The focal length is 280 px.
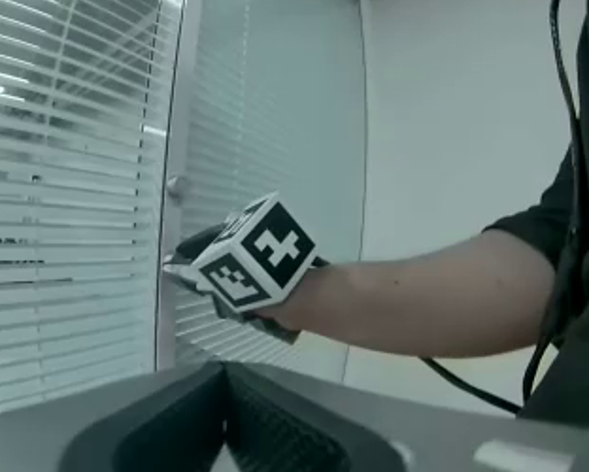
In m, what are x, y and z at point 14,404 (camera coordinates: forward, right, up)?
(0.199, -0.305, -0.203)

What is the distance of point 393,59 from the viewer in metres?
1.165

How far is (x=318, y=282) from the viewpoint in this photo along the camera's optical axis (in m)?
0.253

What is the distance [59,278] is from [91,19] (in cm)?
32.0

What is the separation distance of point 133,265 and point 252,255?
0.226m

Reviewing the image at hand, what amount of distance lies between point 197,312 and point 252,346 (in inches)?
7.46

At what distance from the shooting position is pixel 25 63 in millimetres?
184

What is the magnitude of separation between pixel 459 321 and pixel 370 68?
123.1 cm

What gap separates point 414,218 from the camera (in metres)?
1.077

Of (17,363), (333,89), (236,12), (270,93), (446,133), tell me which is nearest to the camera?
(17,363)

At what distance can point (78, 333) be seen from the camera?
0.275 meters

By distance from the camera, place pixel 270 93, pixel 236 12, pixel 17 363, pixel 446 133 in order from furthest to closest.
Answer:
pixel 446 133, pixel 270 93, pixel 236 12, pixel 17 363

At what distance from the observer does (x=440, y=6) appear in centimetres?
112.7

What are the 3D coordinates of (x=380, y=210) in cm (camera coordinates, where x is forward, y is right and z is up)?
(110.8, 33.1, 9.6)

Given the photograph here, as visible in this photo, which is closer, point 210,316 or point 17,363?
point 17,363

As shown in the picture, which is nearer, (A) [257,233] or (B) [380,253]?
(A) [257,233]

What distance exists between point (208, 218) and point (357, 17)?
120.1 cm

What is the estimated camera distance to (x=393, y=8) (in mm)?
1194

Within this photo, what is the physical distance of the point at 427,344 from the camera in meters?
0.234

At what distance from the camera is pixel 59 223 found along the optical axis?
249mm

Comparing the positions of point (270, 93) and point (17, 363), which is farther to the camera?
point (270, 93)

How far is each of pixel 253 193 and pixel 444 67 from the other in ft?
3.717

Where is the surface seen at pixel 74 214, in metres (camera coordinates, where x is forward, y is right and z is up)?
(0.265, -0.250, 0.025)
